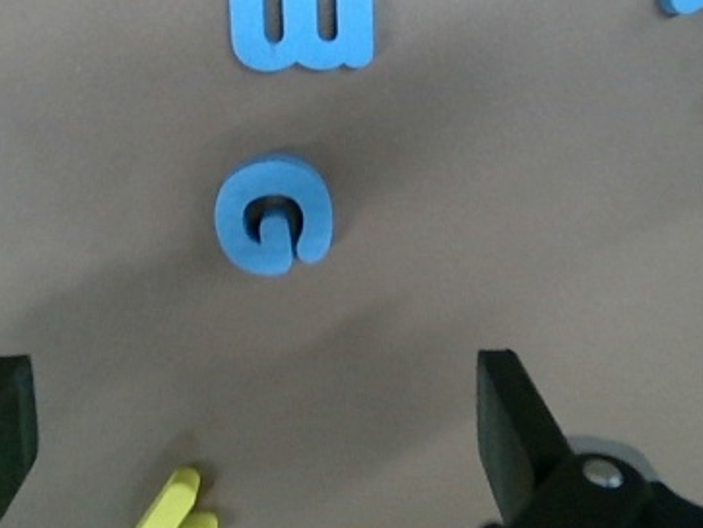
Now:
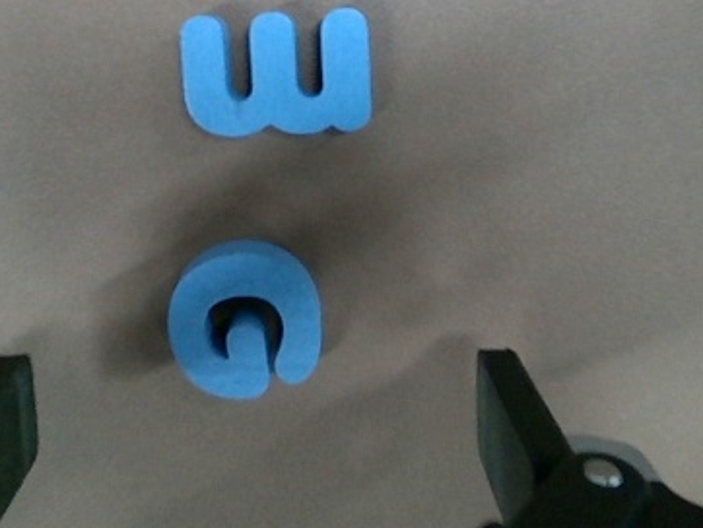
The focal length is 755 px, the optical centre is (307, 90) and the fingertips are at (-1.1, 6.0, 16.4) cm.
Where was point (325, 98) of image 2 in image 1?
[338, 42]
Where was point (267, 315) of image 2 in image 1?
[291, 210]
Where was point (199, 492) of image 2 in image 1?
[234, 351]
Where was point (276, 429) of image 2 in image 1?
[296, 302]
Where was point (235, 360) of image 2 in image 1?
[266, 244]
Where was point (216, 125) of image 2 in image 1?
[255, 62]
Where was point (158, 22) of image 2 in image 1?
out of view
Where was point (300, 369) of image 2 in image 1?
[315, 252]
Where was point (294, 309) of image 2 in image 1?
[312, 205]
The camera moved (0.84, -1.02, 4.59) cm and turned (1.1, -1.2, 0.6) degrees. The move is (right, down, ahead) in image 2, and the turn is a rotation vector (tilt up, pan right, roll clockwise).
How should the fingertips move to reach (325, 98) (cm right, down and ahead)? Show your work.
Match in image 1: (338, 42)
Lens distortion: small
With the camera's turn undone = (338, 42) rotated by (-1.1, 1.2, -0.6) degrees = (353, 56)
Parallax in y = 56 - 98 = -42 px
Pixels from centre = 56 - 90 = -34 px
Depth = (focal length * move down - pixels from centre * move ahead) / parallax = (755 * (-1.02) - (-34) * 4.59) / (-42) = (-770.1 - (-156.06)) / (-42) = -614.04 / (-42) = 14.6 cm
Right of the camera = (x - centre x) * depth / focal length = (325 - 307) * 14.6 / 755 = 0.3 cm
Down from the camera = (y - centre y) * depth / focal length = (98 - 90) * 14.6 / 755 = 0.2 cm
From the fingertips = (right, down, depth) - fingertips = (0.3, 0.2, 14.6) - (-1.1, 6.0, 16.4) = (1.4, -5.8, -1.8) cm
Between the fingers? no
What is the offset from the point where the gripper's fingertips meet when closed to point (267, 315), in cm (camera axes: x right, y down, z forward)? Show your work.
Match in image 1: (291, 210)
Lens distortion: small
With the camera's turn undone = (291, 210) rotated by (-1.1, 1.2, -0.6) degrees = (308, 225)
Parallax in y = 225 - 315 = -90 px
Pixels from centre = 225 - 90 = 135 px
Depth = (focal length * move down - pixels from centre * move ahead) / parallax = (755 * (-1.02) - 135 * 4.59) / (-90) = (-770.1 - 619.65) / (-90) = -1389.75 / (-90) = 15.4 cm
Right of the camera = (x - centre x) * depth / focal length = (267 - 307) * 15.4 / 755 = -0.8 cm
Down from the camera = (y - centre y) * depth / focal length = (315 - 90) * 15.4 / 755 = 4.6 cm
From the fingertips = (right, down, depth) - fingertips = (-0.8, 4.6, 15.4) - (-1.1, 6.0, 16.4) = (0.3, -1.4, -1.0) cm
Between the fingers? maybe
